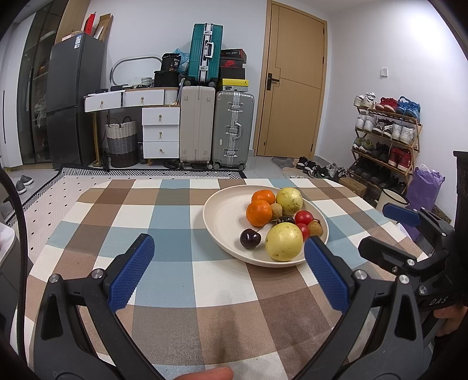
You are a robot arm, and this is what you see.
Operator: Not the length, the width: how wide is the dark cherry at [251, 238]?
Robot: About 3.1 centimetres
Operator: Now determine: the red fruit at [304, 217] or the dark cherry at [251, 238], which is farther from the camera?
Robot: The red fruit
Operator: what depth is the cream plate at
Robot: About 33.9 centimetres
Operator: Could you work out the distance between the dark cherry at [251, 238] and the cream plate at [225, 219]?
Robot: About 8.6 centimetres
